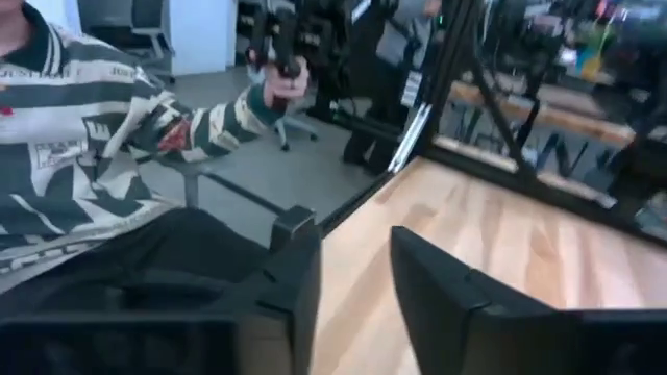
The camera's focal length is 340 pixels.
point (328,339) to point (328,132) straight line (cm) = 292.3
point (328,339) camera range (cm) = 30.0
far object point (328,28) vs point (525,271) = point (328,28)
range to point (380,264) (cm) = 39.7
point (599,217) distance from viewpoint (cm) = 58.5
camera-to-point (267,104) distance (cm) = 67.5
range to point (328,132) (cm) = 315.5
